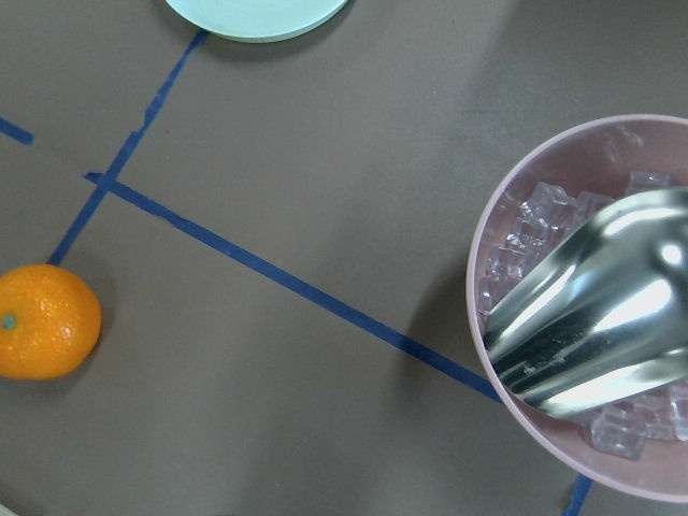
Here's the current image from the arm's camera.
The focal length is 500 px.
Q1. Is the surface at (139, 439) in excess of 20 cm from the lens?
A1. Yes.

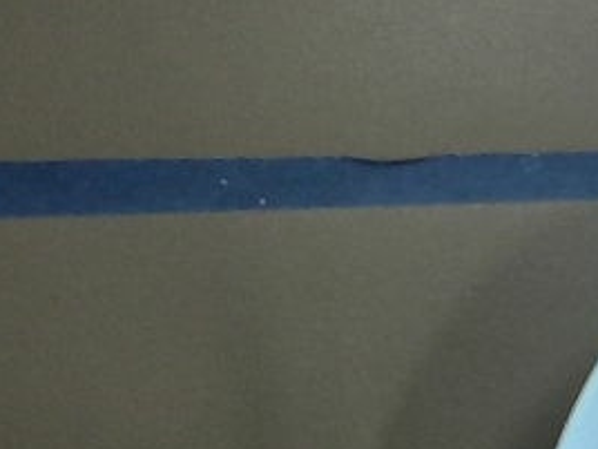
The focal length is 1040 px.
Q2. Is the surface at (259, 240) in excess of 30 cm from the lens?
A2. No.

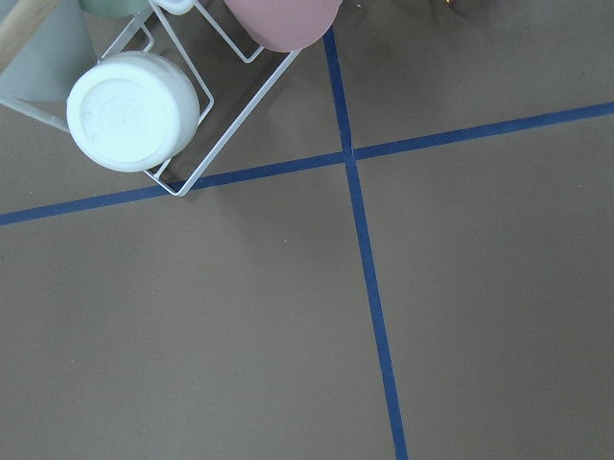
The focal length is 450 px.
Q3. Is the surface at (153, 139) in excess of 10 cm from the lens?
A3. Yes.

